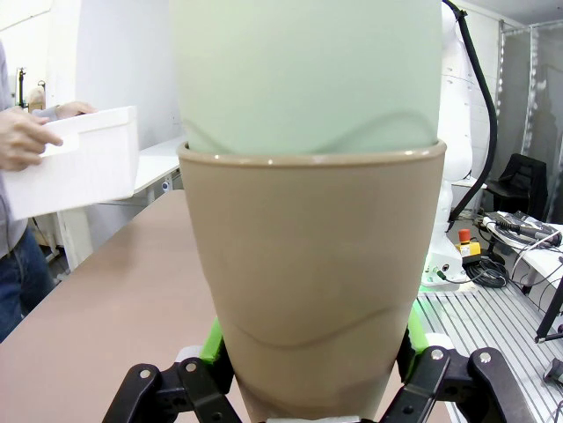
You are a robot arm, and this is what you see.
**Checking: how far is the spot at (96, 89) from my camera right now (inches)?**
Somewhere near 66.3 inches.

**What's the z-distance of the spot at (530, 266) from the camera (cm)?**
Depth: 73.8 centimeters.

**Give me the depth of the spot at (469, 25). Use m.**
I'd estimate 2.823 meters.

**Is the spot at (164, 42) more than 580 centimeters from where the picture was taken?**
No

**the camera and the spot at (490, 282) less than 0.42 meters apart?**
No

